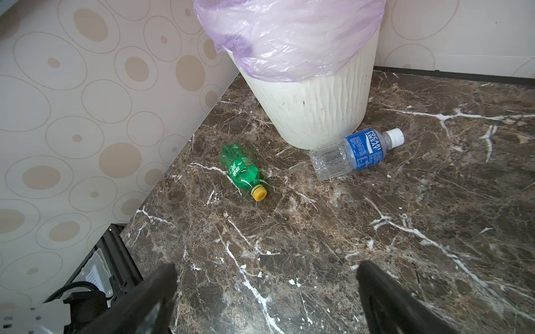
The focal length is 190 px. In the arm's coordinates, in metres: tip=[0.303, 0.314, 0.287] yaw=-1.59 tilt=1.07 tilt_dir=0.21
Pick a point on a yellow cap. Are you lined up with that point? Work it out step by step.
Yellow cap: at (259, 193)
Going straight down, the gripper lands at: (330, 283)
Offset right in the image ≈ -0.111 m
Offset up in the image ≈ 0.153 m
Image right, in the arm's axes = (cos(yaw), sin(yaw)) = (cos(-1.59), sin(-1.59)) = (-0.019, -1.000)
Image up, in the arm's axes = (-sin(yaw), cos(yaw)) = (1.000, -0.019)
Move = offset right × image right + offset up × image up = -0.111 × (-0.019, -1.000) + 0.153 × (1.000, -0.019) = (0.155, 0.108) m
Goal = tip + move = (0.303, 0.314) + (0.155, 0.108) = (0.458, 0.422) m
Length of the move = √(0.155² + 0.108²) = 0.189 m
Lined up (within 0.02 m)? 0.189 ≥ 0.02, so no
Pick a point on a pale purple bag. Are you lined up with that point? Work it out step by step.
Pale purple bag: at (288, 39)
Going straight down, the gripper lands at: (330, 283)
Offset right in the image ≈ 0.025 m (as if seen from straight overhead; perspective puts the point's pixel left of the landing spot)
Offset up in the image ≈ 0.205 m
Image right, in the arm's axes = (cos(yaw), sin(yaw)) = (cos(-1.59), sin(-1.59)) = (-0.019, -1.000)
Image up, in the arm's axes = (-sin(yaw), cos(yaw)) = (1.000, -0.019)
Move = offset right × image right + offset up × image up = 0.025 × (-0.019, -1.000) + 0.205 × (1.000, -0.019) = (0.205, -0.029) m
Goal = tip + move = (0.303, 0.314) + (0.205, -0.029) = (0.508, 0.285) m
Length of the move = √(0.205² + (-0.029)²) = 0.207 m
Lined up (within 0.02 m)? 0.207 ≥ 0.02, so no
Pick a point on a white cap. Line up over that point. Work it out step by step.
White cap: at (396, 135)
Going straight down, the gripper lands at: (330, 283)
Offset right in the image ≈ 0.155 m
Offset up in the image ≈ 0.205 m
Image right, in the arm's axes = (cos(yaw), sin(yaw)) = (cos(-1.59), sin(-1.59)) = (-0.019, -1.000)
Image up, in the arm's axes = (-sin(yaw), cos(yaw)) = (1.000, -0.019)
Move = offset right × image right + offset up × image up = 0.155 × (-0.019, -1.000) + 0.205 × (1.000, -0.019) = (0.202, -0.159) m
Goal = tip + move = (0.303, 0.314) + (0.202, -0.159) = (0.505, 0.155) m
Length of the move = √(0.202² + (-0.159)²) = 0.257 m
Lined up before the move (within 0.02 m)? 0.257 ≥ 0.02, so no
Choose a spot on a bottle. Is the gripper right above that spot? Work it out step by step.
Bottle: at (355, 152)
Going straight down, the gripper lands at: (330, 283)
Offset right in the image ≈ 0.084 m
Offset up in the image ≈ 0.183 m
Image right, in the arm's axes = (cos(yaw), sin(yaw)) = (cos(-1.59), sin(-1.59)) = (-0.019, -1.000)
Image up, in the arm's axes = (-sin(yaw), cos(yaw)) = (1.000, -0.019)
Move = offset right × image right + offset up × image up = 0.084 × (-0.019, -1.000) + 0.183 × (1.000, -0.019) = (0.181, -0.087) m
Goal = tip + move = (0.303, 0.314) + (0.181, -0.087) = (0.484, 0.227) m
Length of the move = √(0.181² + (-0.087)²) = 0.201 m
Lined up (within 0.02 m)? 0.201 ≥ 0.02, so no
